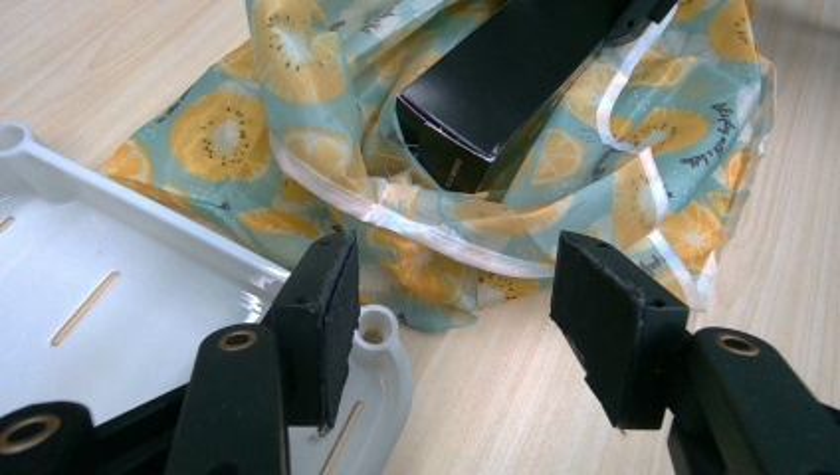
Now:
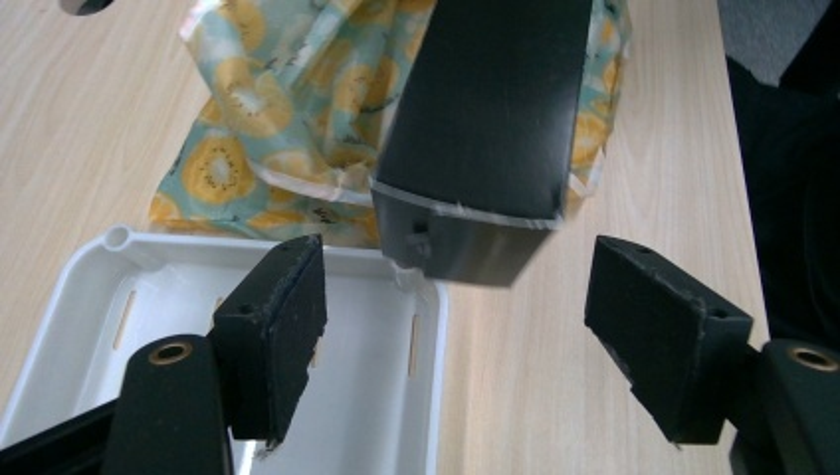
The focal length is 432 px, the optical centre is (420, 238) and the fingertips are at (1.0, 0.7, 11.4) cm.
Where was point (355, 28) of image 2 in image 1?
[445, 20]
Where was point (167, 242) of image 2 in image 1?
[83, 178]
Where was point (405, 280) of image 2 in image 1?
[367, 353]
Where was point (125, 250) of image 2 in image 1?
[12, 159]
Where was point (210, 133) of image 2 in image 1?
[229, 86]
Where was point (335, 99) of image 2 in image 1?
[396, 89]
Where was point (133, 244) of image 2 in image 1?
[26, 156]
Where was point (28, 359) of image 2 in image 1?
out of view
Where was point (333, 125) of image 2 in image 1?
[382, 117]
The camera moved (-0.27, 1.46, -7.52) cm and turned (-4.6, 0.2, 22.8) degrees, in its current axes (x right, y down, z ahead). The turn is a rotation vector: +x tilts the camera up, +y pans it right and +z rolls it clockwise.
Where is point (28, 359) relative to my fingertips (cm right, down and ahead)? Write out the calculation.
In image 1: out of view, so can't triangulate
Depth by eye ≈ 21.8 cm
Right of the camera ≈ -20.0 cm
Down from the camera ≈ 6.2 cm
From the fingertips = (right, down, depth) - fingertips = (-20.0, 6.2, 21.8) - (1.0, 0.7, 11.4) = (-21.0, 5.5, 10.4) cm
Would closing now pinch that exact spot? no
